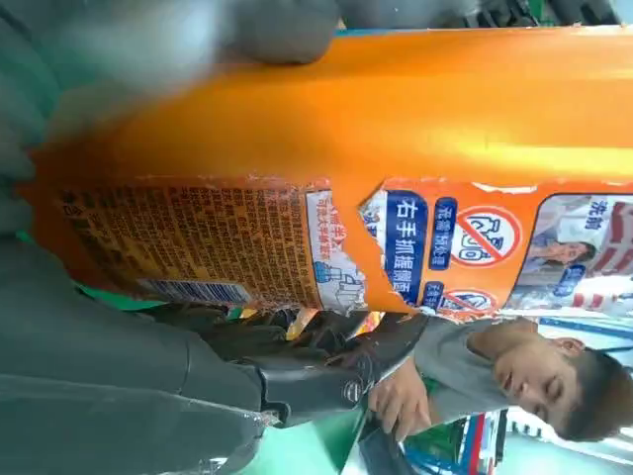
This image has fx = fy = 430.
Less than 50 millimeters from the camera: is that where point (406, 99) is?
no
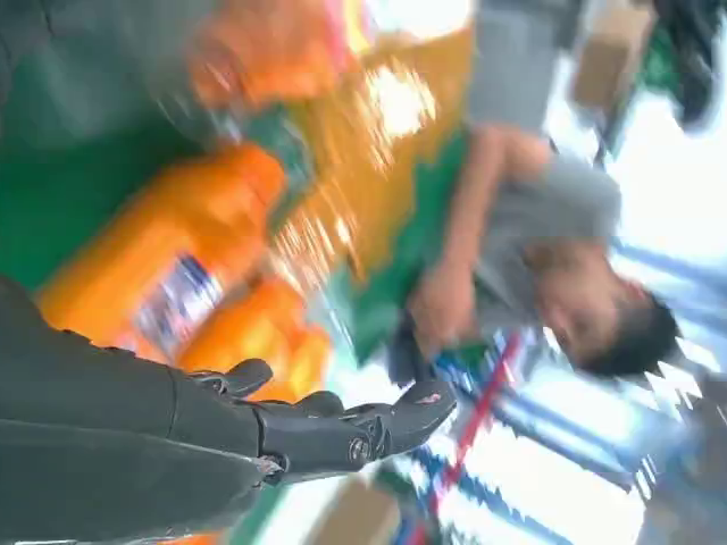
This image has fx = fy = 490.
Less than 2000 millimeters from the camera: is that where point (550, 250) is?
yes
